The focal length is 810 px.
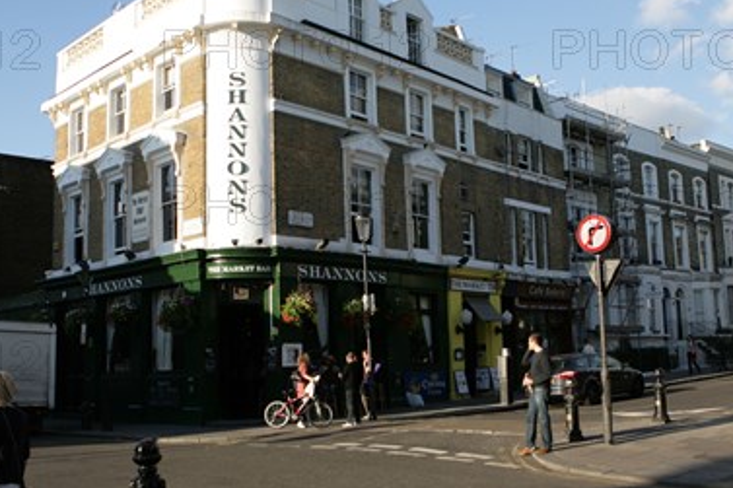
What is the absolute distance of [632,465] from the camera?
11.1m

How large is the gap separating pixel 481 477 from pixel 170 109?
1762 centimetres

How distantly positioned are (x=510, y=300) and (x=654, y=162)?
1672 cm

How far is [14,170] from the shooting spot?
3468 cm

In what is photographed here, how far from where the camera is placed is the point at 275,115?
77.8ft

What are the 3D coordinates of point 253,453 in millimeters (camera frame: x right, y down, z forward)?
(-2001, 3724, 14351)

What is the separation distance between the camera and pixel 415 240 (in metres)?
28.3

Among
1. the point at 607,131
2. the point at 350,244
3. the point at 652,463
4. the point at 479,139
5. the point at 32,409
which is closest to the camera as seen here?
the point at 652,463

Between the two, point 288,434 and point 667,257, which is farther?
point 667,257

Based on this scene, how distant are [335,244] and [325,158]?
8.75 ft

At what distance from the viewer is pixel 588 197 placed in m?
38.6

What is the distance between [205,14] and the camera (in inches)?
943

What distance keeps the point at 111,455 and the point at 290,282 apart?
9.14 m

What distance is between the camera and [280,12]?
79.3ft

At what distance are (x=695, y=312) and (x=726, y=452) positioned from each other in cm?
3467

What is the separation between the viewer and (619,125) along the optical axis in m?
41.3

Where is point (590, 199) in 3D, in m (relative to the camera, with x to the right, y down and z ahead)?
(10.58, -2.11, 38.74)

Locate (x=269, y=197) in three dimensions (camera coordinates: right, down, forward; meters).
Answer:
(-2.78, -1.33, 23.28)

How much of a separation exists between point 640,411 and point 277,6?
49.6ft

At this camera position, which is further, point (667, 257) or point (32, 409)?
point (667, 257)

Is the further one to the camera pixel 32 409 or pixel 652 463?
pixel 32 409

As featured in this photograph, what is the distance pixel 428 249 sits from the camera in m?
28.6

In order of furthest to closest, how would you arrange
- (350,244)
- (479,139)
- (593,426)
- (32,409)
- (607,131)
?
(607,131), (479,139), (350,244), (32,409), (593,426)
